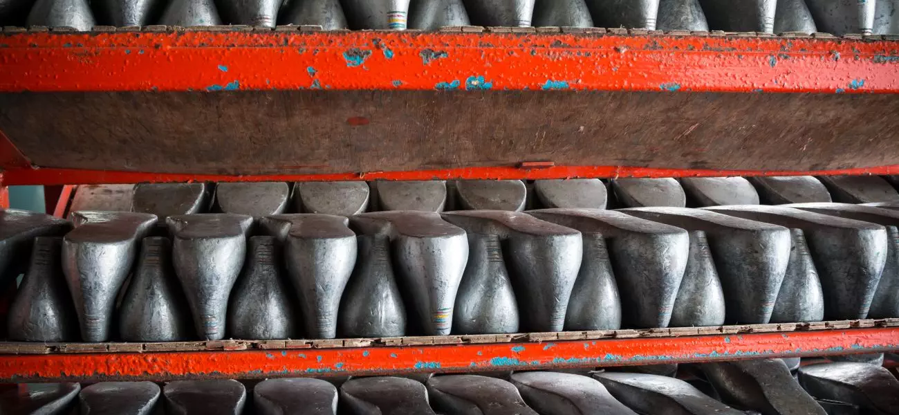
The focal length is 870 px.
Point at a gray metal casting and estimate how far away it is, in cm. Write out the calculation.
Position in the image: (832, 254)
Edges: (709, 207), (875, 288)
Span in pixels = sqrt((875 - 709)^2 + (288 - 207)^2) = 185 px
Real span: about 17.0 cm
Depth = focal length * real span / span in pixels = 870 * 17.0 / 185 = 79.9 cm
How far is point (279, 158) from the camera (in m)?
0.852
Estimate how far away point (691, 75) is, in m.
0.683
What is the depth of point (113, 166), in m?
0.838
